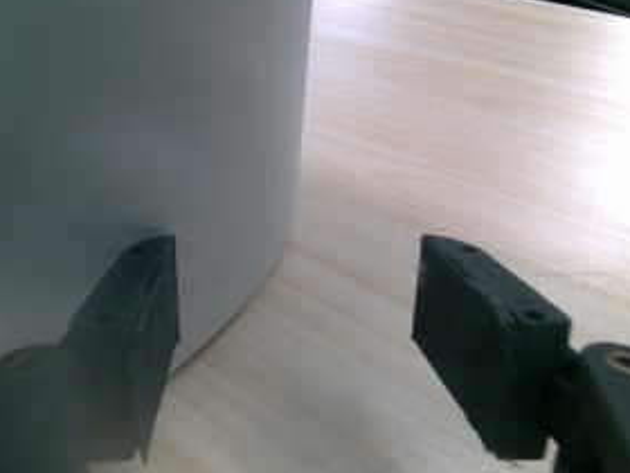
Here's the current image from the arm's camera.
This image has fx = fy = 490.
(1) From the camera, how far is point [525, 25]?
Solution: 29.0 centimeters.
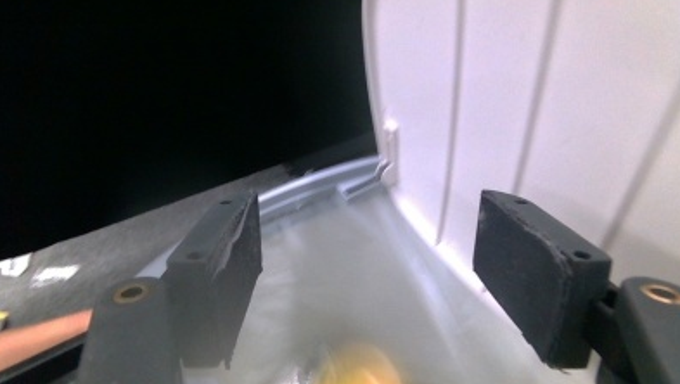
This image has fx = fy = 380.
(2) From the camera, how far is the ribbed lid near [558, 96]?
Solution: 11.1 centimeters.
